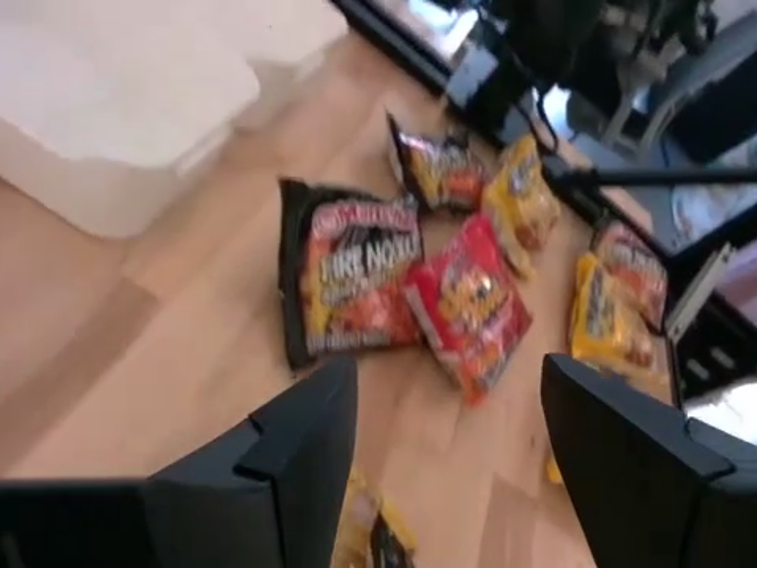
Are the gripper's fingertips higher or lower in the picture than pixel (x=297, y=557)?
higher
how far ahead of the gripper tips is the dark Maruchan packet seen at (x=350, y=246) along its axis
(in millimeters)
257
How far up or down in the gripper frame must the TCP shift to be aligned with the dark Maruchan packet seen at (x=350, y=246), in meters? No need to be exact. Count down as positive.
0.04
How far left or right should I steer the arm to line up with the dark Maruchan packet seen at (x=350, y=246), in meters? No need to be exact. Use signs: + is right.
-0.05
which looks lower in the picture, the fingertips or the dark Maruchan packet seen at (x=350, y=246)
the fingertips
